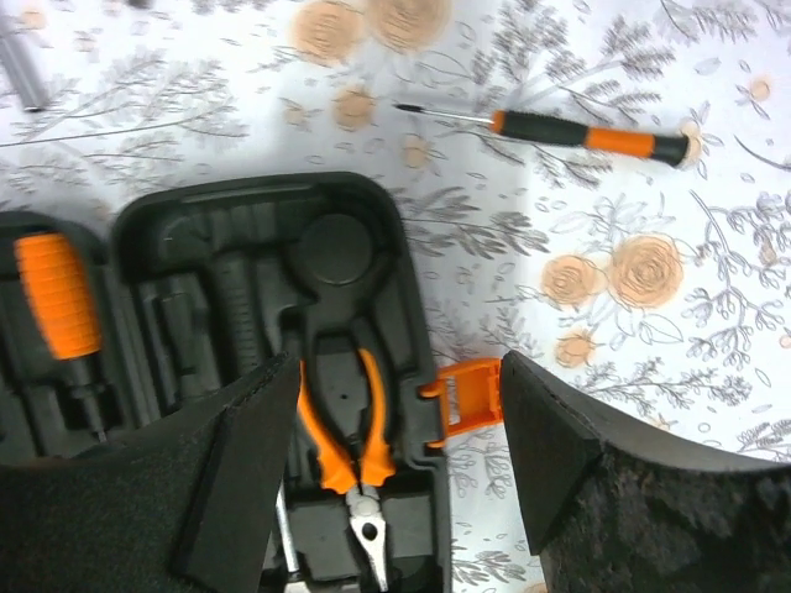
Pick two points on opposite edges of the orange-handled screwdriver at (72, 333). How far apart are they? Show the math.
Physical span: about 9.7 cm
Edge pixels: (38, 234), (102, 417)
Span in the image = sqrt((102 - 38)^2 + (417 - 234)^2) = 194 px
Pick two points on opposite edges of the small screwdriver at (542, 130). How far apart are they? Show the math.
Physical span: about 14.0 cm
Edge pixels: (402, 110), (686, 151)
Span in the image = sqrt((686 - 402)^2 + (151 - 110)^2) = 287 px
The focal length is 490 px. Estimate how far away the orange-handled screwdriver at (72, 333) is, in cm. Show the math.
Depth = focal length * physical span / span in the image = 490 * 9.7 / 194 = 24.5 cm
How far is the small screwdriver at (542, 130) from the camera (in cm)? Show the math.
Depth = focal length * physical span / span in the image = 490 * 14.0 / 287 = 23.9 cm
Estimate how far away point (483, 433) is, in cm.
27.6
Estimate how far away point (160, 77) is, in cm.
24.1
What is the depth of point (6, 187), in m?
0.253
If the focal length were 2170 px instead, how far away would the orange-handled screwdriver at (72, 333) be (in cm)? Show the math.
Depth = focal length * physical span / span in the image = 2170 * 9.7 / 194 = 108.5 cm
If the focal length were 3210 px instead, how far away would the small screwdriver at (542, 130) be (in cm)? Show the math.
Depth = focal length * physical span / span in the image = 3210 * 14.0 / 287 = 156.6 cm
